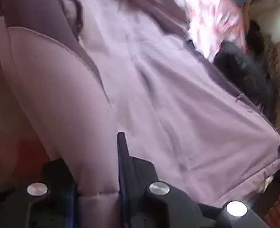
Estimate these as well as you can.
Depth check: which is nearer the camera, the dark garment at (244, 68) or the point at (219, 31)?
dark garment at (244, 68)
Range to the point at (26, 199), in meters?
0.074
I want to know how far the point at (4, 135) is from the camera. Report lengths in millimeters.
250
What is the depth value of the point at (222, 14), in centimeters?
123.3
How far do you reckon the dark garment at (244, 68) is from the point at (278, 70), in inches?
29.3
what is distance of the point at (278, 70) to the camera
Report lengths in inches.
57.7
